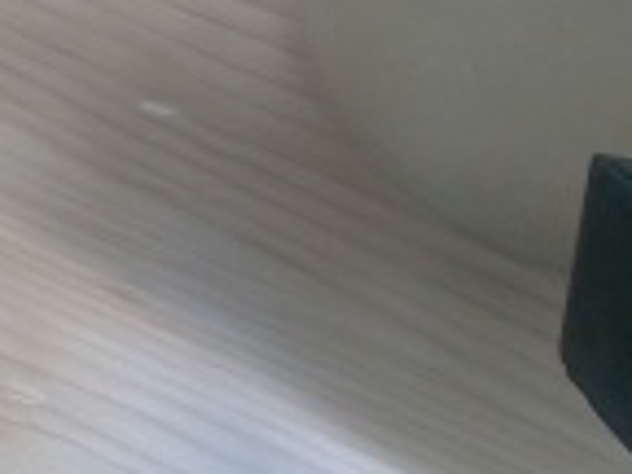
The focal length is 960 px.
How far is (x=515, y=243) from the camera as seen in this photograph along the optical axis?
168mm

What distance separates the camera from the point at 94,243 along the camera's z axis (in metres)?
0.165

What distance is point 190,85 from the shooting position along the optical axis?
7.43 inches

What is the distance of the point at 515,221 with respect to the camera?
0.164 meters

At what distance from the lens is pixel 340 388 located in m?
0.154

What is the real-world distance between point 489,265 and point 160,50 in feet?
0.256

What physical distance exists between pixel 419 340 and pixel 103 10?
0.321 feet

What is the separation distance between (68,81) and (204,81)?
2.8 cm

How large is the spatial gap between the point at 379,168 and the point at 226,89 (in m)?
0.035

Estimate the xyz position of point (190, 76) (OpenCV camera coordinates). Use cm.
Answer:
(-2.5, -3.2, 19.0)

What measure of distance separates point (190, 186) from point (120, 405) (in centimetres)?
4.5

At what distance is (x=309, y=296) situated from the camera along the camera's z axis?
0.163 m

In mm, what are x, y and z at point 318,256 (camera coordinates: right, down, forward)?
(0, 3, 168)

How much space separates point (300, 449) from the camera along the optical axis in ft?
0.481

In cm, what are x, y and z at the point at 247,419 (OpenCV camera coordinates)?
(-1.1, 2.7, 14.9)

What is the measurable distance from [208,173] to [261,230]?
0.62 inches

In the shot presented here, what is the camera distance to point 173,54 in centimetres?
19.4

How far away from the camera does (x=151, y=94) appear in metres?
0.187
